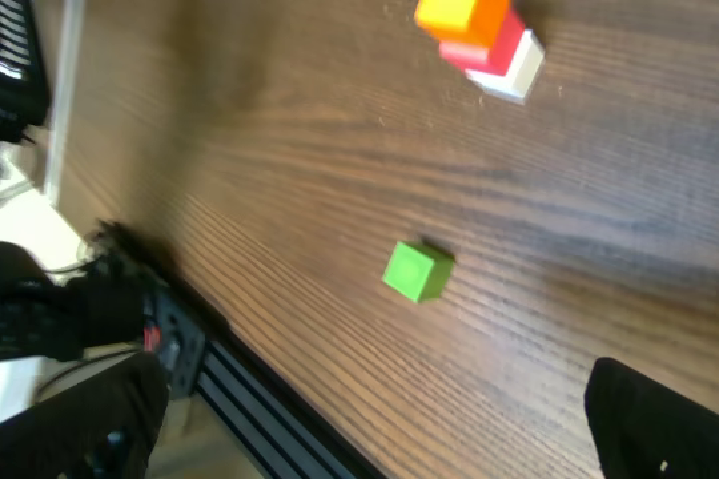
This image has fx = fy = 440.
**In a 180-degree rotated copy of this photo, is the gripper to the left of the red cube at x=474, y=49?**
no

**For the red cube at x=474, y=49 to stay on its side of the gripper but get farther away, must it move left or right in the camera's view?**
right

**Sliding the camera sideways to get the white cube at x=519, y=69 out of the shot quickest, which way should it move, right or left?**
left

